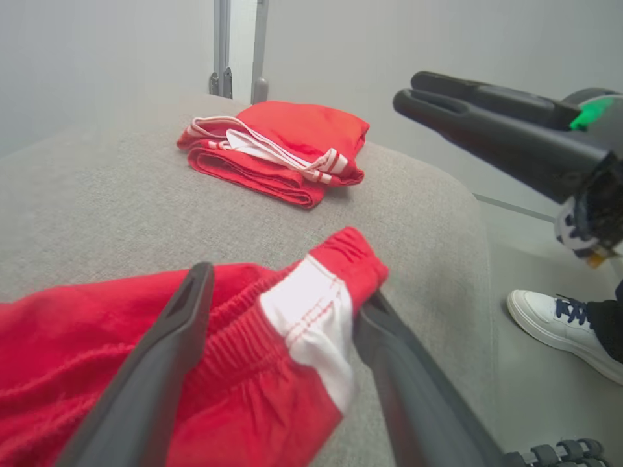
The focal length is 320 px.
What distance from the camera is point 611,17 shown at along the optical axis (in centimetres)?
65.8

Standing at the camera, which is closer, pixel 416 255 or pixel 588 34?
pixel 416 255

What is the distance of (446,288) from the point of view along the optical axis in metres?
0.252

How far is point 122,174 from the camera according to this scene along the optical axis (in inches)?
10.94

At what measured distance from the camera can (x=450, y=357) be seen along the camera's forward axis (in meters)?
0.210

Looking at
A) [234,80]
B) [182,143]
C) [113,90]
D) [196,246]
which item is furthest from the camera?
[234,80]

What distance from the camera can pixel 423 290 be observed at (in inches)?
9.67

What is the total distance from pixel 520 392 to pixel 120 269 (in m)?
0.744

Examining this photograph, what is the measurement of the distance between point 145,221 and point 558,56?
91.2 centimetres

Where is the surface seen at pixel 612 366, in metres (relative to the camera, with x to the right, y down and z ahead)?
(0.615, 0.271, 0.688)

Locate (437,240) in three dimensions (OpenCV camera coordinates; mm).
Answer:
(109, 6, 292)

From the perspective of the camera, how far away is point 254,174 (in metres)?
0.288

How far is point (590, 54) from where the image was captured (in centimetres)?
70.7

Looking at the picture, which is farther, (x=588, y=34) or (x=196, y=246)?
(x=588, y=34)

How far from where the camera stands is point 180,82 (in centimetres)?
82.2

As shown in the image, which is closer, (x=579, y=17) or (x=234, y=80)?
(x=579, y=17)

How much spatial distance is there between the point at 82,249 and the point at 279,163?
6.69 inches

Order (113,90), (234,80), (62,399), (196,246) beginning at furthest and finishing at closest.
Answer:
(234,80) > (113,90) > (196,246) > (62,399)

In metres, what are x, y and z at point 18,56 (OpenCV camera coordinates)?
(-0.476, -0.290, 0.458)

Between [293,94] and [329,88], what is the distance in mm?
104

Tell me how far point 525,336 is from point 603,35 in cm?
66.0

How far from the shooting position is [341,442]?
0.524 ft

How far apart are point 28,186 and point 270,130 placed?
0.217m
